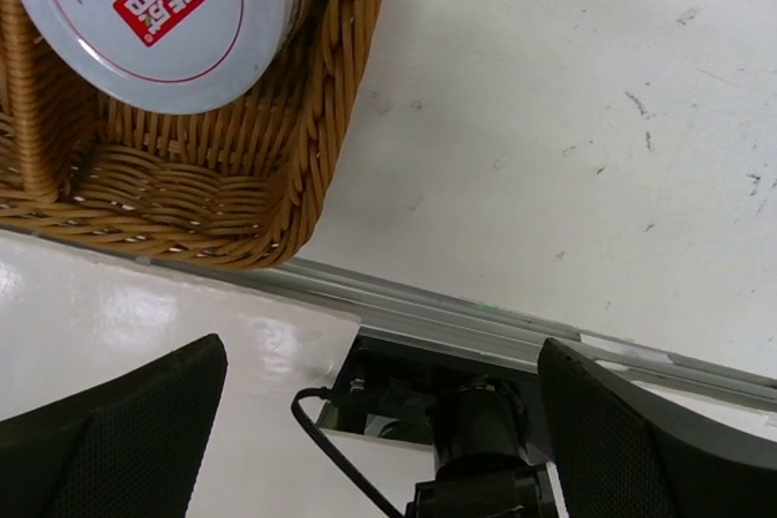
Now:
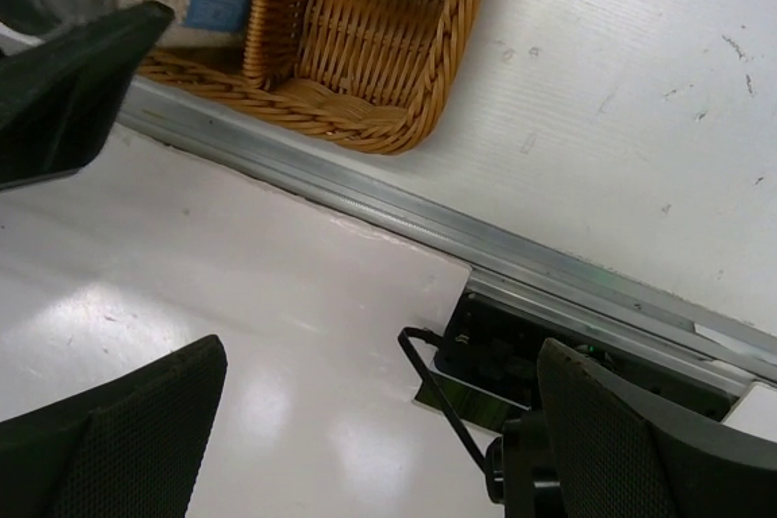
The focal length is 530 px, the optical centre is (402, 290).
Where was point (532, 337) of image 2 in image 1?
[428, 373]
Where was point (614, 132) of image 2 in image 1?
[509, 188]
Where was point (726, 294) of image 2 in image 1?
[612, 320]
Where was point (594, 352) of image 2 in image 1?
[490, 379]
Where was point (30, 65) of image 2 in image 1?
moved
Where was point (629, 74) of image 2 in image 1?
[526, 131]
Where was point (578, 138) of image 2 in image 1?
[470, 194]
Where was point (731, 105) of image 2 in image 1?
[630, 161]
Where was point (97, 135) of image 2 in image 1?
moved
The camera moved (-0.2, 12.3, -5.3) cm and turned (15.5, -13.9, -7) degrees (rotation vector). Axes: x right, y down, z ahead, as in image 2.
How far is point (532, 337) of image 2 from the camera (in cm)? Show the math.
Same point in image 1: (428, 373)
Lens distortion: small
With the camera's turn undone = (428, 373) rotated by (-15.5, 13.9, 7) degrees = (548, 550)
Disparity in y = 550 - 337 = 213 px
Pixels from centre = 550 - 290 = 260 px
Depth = (focal length · move down - pixels from centre · move ahead) / disparity = (530 · 12.3 - 260 · (-5.3)) / 213 = (6519 - (-1378)) / 213 = 7897 / 213 = 37.1 cm
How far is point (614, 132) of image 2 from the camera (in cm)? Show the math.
Same point in image 1: (509, 188)
Lens distortion: small
With the camera's turn undone = (509, 188) rotated by (-15.5, 13.9, 7) degrees = (655, 354)
Disparity in y = 354 - 132 = 222 px
Pixels from centre = 354 - 290 = 64 px
Depth = (focal length · move down - pixels from centre · move ahead) / disparity = (530 · 12.3 - 64 · (-5.3)) / 222 = (6519 - (-339.2)) / 222 = 6858.2 / 222 = 30.9 cm
